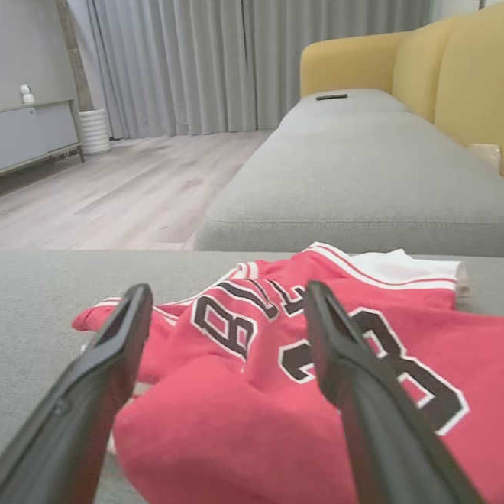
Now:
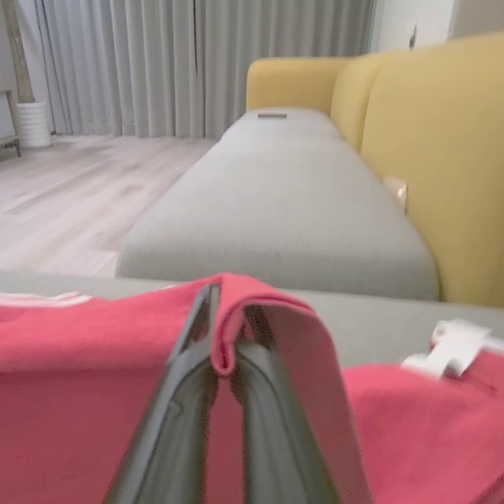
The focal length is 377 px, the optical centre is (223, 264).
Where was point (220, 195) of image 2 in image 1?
[295, 170]
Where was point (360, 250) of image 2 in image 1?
[461, 213]
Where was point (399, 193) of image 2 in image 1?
[492, 156]
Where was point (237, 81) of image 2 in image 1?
[288, 72]
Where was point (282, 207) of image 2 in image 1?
[364, 176]
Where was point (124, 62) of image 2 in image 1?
[175, 62]
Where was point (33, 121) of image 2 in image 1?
[93, 127]
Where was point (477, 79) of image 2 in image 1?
out of view
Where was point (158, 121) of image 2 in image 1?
[211, 119]
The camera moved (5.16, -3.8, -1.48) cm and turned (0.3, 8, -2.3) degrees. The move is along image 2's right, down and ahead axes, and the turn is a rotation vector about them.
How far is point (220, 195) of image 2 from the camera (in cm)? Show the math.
Same point in image 1: (295, 170)
Lens distortion: small
Corrected for the turn = (295, 170) rotated by (-0.3, -8, 2.3) degrees = (245, 176)
Shift in x = 245 - 220 = 25 px
Pixels from centre = 245 - 223 = 22 px
Depth = (focal length * move right - pixels from centre * move ahead) / shift = (377 * 5.16 - 22 * (-1.48)) / 25 = (1945.32 - (-32.56)) / 25 = 1977.88 / 25 = 79.1 cm
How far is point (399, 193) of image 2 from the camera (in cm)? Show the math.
Same point in image 1: (492, 156)
Lens distortion: too large to triangulate
Depth by eye ~ 87.2 cm
